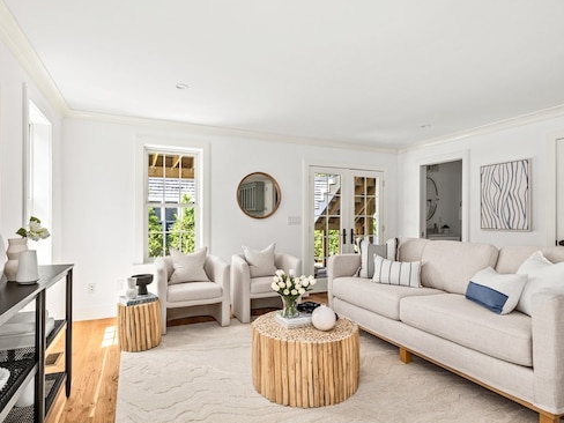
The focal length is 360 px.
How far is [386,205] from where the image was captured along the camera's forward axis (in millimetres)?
6073

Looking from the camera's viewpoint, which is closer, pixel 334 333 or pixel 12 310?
pixel 12 310

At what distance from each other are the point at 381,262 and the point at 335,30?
89.4 inches

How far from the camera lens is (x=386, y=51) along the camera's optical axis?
2.61m

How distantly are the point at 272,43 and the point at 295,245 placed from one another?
132 inches

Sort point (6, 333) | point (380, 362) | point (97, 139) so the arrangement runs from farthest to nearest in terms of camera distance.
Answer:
point (97, 139), point (380, 362), point (6, 333)

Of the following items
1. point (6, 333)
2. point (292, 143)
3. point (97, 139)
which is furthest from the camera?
point (292, 143)

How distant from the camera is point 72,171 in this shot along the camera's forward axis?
406cm

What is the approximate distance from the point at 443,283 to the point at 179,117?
3399mm

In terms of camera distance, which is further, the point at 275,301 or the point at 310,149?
the point at 310,149

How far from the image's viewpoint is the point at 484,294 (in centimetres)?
260

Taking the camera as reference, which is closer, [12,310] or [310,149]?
[12,310]

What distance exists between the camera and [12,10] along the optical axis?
208 centimetres

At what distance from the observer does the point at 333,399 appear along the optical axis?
7.36 ft

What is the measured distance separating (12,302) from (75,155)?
3.15 meters

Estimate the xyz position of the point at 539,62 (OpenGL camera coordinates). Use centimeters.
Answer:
(197, 114, -280)

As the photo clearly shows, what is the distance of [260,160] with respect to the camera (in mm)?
5126

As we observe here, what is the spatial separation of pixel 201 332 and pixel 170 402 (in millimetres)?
1416

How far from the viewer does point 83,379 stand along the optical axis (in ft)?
8.61

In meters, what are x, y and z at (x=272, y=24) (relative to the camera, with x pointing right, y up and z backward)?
(-0.06, 1.15, -2.24)

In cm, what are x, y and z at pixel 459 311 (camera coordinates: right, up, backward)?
(123, -70, -251)

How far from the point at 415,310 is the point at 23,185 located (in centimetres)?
312

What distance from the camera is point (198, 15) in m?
2.13
